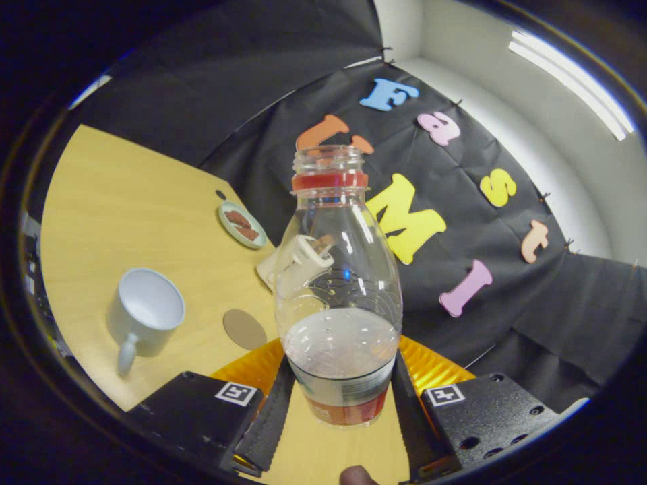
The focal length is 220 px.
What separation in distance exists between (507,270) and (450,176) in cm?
61.3

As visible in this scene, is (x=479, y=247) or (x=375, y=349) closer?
(x=375, y=349)

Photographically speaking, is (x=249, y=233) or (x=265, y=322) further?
(x=249, y=233)

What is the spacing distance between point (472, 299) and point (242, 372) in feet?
3.415

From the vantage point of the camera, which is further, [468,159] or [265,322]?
[468,159]

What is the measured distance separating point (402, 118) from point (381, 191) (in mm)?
549

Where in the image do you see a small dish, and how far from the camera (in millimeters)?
(241, 225), 641 millimeters

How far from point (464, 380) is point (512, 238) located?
1.196 m

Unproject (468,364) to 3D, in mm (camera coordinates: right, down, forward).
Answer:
(702, 687, 750)

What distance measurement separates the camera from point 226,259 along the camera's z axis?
19.49 inches

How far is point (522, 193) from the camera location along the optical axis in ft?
2.853

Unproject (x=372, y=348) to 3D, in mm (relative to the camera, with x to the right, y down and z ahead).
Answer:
(21, 54, 86)

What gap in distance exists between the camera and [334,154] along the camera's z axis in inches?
3.28

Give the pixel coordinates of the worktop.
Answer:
(108, 202)

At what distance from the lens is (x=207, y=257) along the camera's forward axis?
0.445 metres

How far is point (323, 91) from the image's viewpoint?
99.3cm

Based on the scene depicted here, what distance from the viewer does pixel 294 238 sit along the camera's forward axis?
91mm

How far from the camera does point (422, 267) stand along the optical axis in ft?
2.817

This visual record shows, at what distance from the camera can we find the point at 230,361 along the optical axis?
26.9 centimetres
